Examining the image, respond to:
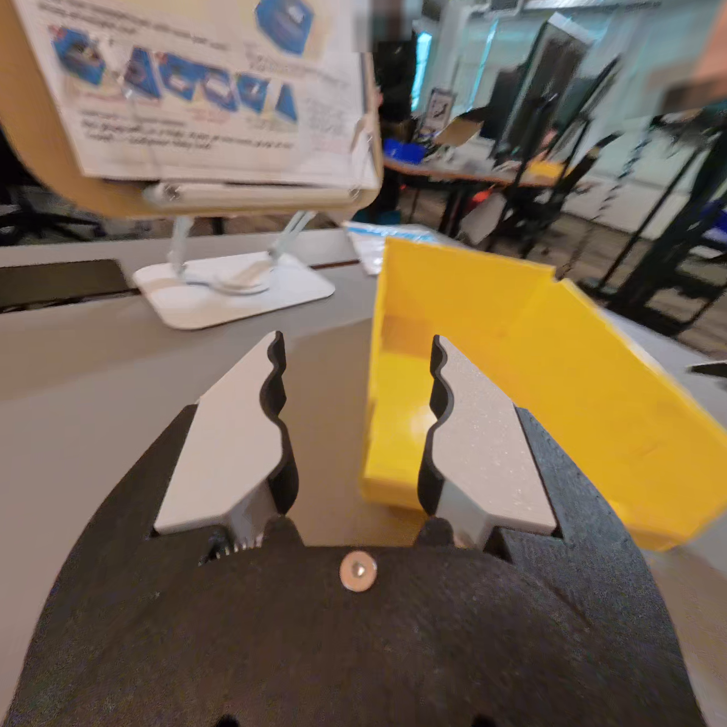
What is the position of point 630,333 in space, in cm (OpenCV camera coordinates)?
(45.4, -5.2, 51.9)

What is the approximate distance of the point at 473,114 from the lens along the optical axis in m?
2.154

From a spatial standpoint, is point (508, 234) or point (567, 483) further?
point (508, 234)

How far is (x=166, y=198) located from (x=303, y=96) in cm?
17.3

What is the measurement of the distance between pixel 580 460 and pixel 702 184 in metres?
1.617

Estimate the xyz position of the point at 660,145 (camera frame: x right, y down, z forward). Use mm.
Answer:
(4819, -3539, 4954)

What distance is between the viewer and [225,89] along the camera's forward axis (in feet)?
0.824

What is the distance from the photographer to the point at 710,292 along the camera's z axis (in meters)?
2.033

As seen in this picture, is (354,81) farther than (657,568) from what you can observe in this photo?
Yes

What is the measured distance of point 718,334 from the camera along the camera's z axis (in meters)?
2.514

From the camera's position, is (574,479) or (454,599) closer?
(454,599)

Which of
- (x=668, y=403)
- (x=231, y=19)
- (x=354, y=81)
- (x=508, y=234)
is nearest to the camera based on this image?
(x=668, y=403)

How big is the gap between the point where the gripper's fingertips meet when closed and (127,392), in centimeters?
22.6

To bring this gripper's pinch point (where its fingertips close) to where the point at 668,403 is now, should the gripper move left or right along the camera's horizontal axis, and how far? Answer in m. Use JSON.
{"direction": "right", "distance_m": 0.207}

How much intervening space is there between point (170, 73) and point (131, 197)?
9.5 centimetres

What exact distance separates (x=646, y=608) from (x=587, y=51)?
4.994 ft

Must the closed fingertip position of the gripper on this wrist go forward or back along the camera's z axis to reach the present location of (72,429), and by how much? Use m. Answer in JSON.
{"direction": "forward", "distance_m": 0.070}

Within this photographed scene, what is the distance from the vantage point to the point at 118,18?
20.6cm

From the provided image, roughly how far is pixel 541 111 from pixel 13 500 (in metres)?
1.461

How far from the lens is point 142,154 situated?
22.2 cm

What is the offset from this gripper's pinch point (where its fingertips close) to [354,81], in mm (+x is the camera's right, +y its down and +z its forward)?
(-9, -297, 185)

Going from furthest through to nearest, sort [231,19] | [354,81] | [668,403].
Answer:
[354,81] > [231,19] > [668,403]

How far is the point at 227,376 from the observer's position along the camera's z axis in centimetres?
10.1

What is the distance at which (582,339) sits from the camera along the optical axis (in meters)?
0.294

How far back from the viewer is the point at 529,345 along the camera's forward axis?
36.7 cm

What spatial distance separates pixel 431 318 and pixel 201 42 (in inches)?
13.55

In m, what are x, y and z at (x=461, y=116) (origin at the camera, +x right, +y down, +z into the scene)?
(0.683, -1.729, 2.137)
